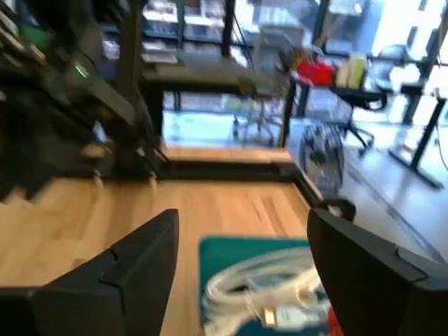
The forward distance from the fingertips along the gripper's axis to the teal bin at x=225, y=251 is 0.219 m.
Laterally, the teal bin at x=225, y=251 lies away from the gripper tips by 0.004 m left.
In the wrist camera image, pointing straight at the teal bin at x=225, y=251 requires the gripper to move down.
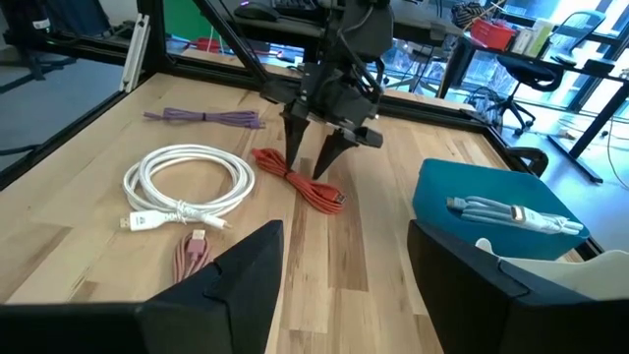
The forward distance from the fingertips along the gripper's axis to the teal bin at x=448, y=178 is 0.328 m.
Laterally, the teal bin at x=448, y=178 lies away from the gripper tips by 0.170 m right.
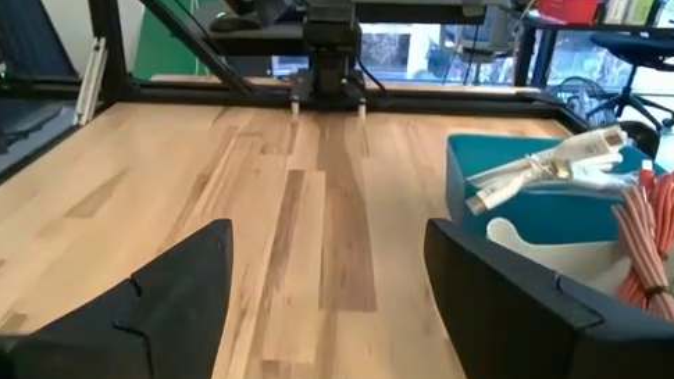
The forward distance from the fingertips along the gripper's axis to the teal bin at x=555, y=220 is 0.214 m.
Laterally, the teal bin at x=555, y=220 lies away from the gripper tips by 0.192 m right.
